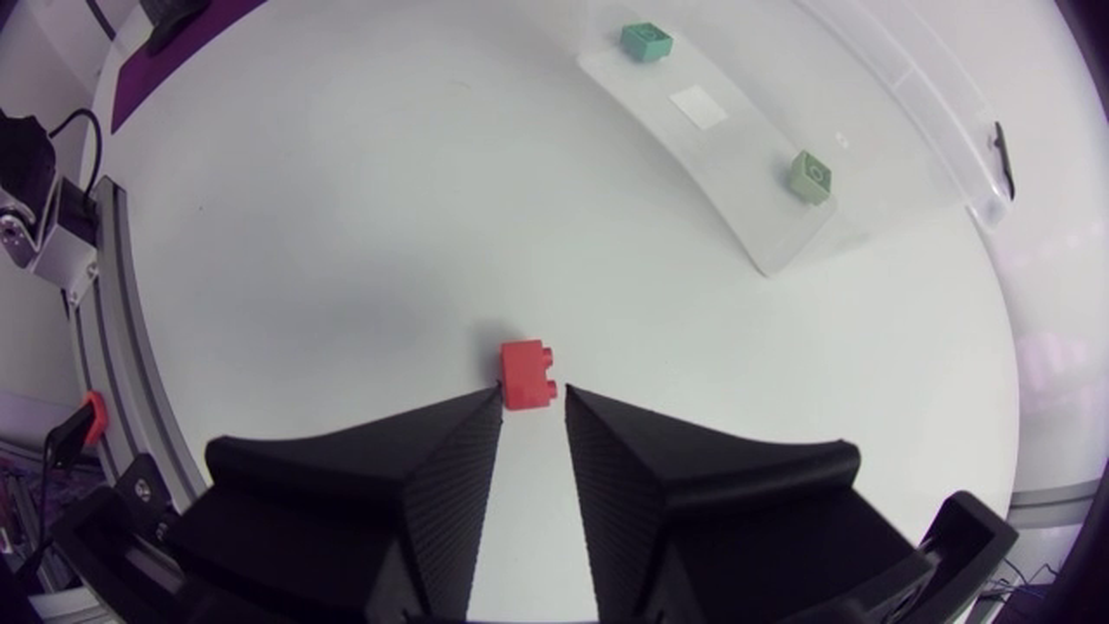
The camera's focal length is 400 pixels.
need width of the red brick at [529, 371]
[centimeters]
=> 2 centimeters
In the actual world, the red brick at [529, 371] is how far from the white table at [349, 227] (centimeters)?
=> roughly 15 centimeters
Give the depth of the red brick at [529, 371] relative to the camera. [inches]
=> Roughly 7 inches.
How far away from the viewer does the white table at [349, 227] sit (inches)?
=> 9 inches or so.
